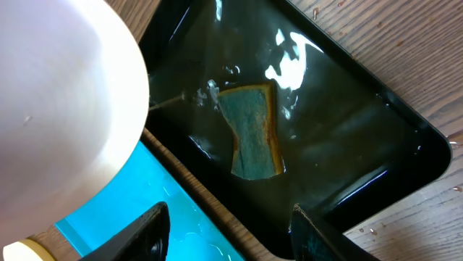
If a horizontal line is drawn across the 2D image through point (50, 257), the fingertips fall above it.
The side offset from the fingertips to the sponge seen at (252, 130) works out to 2 cm right.
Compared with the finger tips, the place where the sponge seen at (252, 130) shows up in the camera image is higher.
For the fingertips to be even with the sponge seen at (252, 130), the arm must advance 14 cm.
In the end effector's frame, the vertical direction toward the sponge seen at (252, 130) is down.
